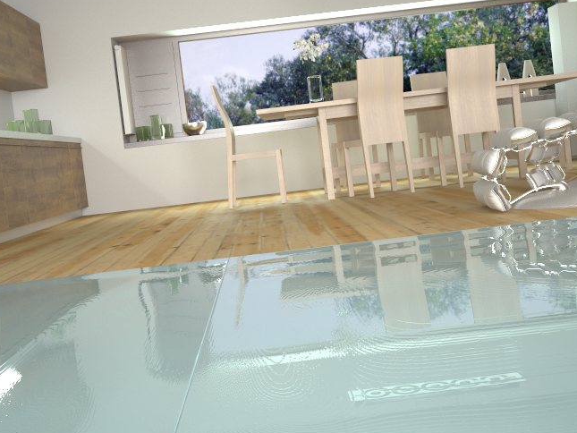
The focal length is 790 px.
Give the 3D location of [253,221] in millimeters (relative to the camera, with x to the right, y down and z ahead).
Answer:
(-219, 30, 4964)

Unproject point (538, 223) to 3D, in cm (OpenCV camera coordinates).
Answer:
(101, 3, 324)

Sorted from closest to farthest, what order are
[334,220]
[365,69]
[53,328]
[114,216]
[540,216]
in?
1. [53,328]
2. [540,216]
3. [334,220]
4. [365,69]
5. [114,216]

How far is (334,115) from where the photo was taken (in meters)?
6.15

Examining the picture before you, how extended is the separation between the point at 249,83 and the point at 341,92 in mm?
1378

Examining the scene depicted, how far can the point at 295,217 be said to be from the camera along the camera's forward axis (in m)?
4.87

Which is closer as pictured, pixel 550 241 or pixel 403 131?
pixel 550 241

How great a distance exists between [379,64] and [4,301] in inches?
147

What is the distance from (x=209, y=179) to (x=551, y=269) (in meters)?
6.22

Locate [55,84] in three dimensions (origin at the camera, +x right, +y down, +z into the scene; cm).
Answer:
(-240, -136, 807)

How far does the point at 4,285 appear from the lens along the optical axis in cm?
318

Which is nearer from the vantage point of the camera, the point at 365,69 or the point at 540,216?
the point at 540,216

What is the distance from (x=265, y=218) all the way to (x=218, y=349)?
3.38 metres

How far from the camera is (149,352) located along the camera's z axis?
5.71 ft

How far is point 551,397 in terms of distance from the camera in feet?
3.86

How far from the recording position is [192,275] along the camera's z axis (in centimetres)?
285

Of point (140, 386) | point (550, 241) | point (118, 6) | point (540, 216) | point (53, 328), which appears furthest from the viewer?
point (118, 6)

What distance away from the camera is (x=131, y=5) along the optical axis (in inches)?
316

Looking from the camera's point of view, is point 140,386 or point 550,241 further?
point 550,241

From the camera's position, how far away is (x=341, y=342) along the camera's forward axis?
1646mm

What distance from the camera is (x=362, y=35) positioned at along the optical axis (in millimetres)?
8561

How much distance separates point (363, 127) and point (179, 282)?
339cm

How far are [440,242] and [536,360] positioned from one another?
64.0 inches
